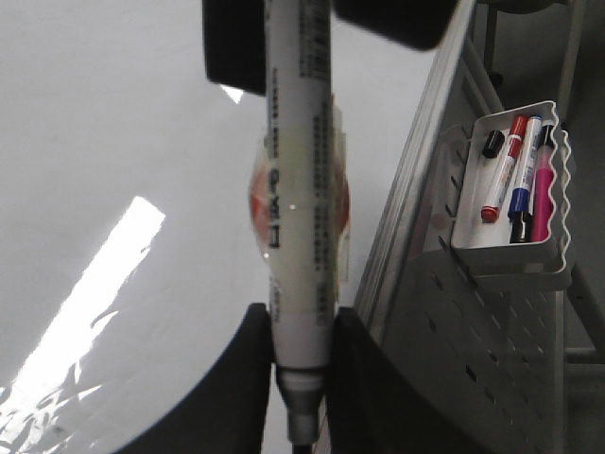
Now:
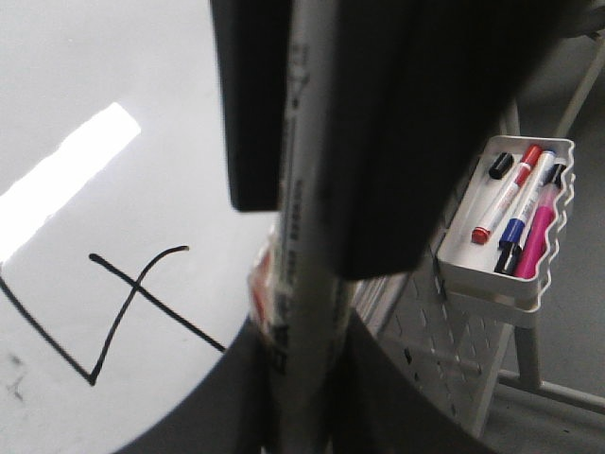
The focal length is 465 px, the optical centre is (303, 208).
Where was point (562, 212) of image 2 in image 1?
[564, 169]
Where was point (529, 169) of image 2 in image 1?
[520, 139]
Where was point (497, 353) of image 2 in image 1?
[556, 329]
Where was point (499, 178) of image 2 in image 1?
[494, 156]
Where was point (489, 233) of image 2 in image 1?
[496, 209]
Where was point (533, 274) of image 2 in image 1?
[547, 234]
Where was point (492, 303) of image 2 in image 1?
[522, 274]
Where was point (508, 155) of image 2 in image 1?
[496, 132]
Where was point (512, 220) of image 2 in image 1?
[515, 191]
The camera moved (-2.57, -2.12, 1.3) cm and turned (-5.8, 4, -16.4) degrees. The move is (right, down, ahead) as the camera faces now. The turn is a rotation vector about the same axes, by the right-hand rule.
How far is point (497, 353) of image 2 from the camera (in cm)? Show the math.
Match in image 1: (556, 329)
Lens distortion: small
Corrected for the turn = (556, 329) rotated by (5.8, -4, 16.4) degrees = (475, 335)
Parallax in x = 475 − 497 = -22 px
Pixels from centre = 475 − 303 = 172 px
Depth = (focal length × move right − pixels from centre × move ahead) / parallax = (465 × (-2.57) − 172 × 1.3) / (-22) = (-1195.05 − 223.6) / (-22) = -1418.65 / (-22) = 64.5 cm
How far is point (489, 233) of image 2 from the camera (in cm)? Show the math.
Match in image 1: (496, 209)
Lens distortion: small
Corrected for the turn = (496, 209) rotated by (5.8, -4, 16.4) degrees = (458, 212)
Parallax in x = 458 − 489 = -31 px
Pixels from centre = 458 − 303 = 155 px
Depth = (focal length × move right − pixels from centre × move ahead) / parallax = (465 × (-2.57) − 155 × 1.3) / (-31) = (-1195.05 − 201.5) / (-31) = -1396.55 / (-31) = 45.0 cm
